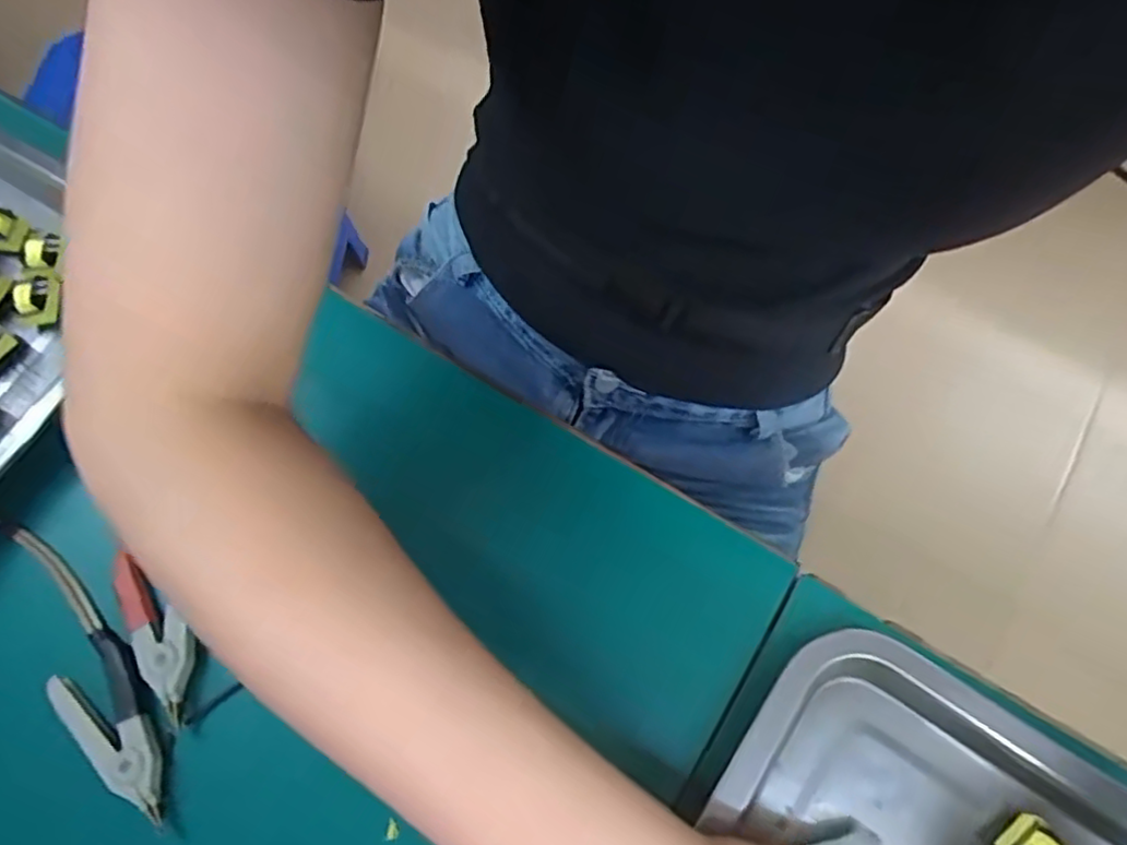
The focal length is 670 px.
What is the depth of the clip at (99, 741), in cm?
30.6
